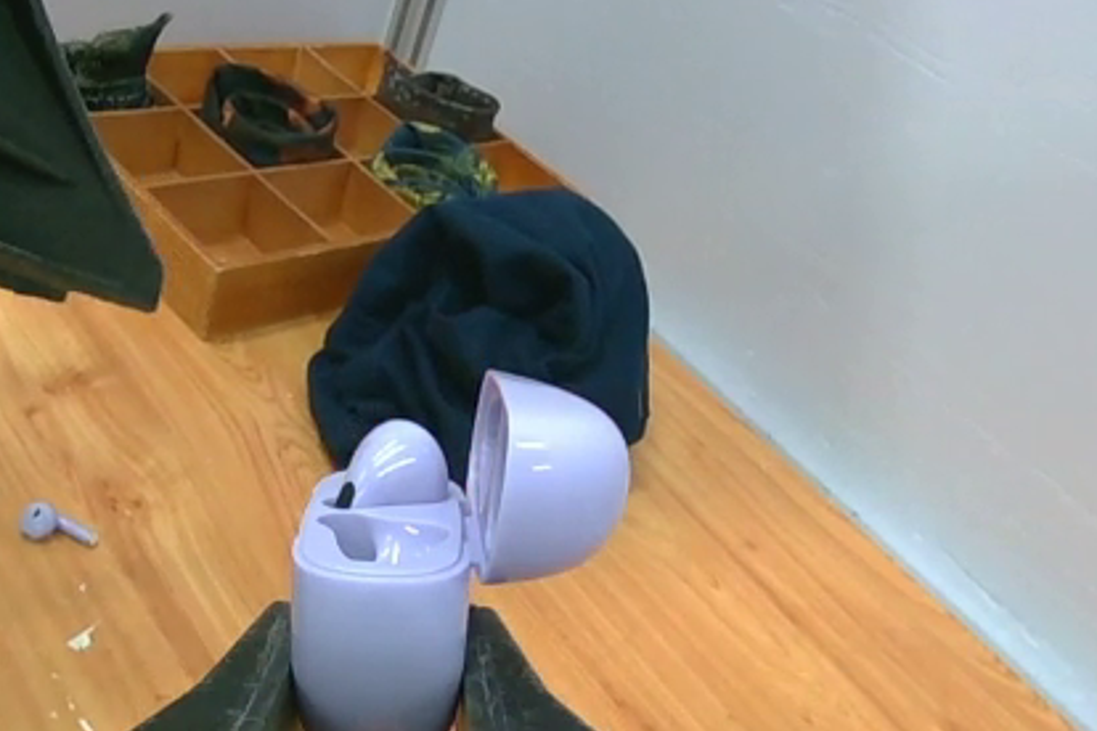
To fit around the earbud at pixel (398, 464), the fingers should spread 1.2cm.
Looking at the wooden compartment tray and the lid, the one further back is the wooden compartment tray.
